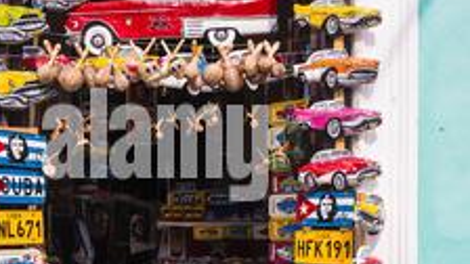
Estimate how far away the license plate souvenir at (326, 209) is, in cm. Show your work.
Opposite edges: (296, 209), (356, 209)
Physical size ≈ 35.6 cm
Size in the image = 356 − 296 = 60 px
Focal length ≈ 850 px
Depth = focal length × physical size ÷ size in the image = 850 × 35.6 ÷ 60 = 504.3 cm
